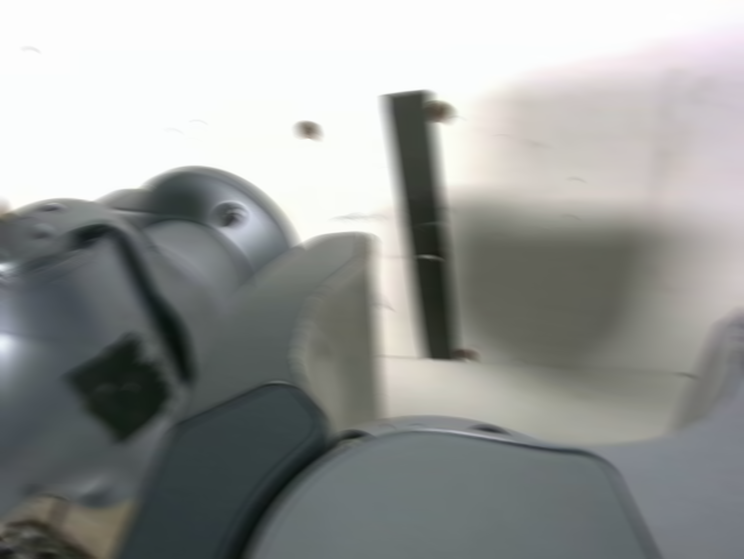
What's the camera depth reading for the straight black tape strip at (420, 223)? 9.0 inches
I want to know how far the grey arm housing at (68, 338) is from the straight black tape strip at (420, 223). 6.1 inches
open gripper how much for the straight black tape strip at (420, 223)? 0.8 inches
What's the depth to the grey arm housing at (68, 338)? 6.1 inches
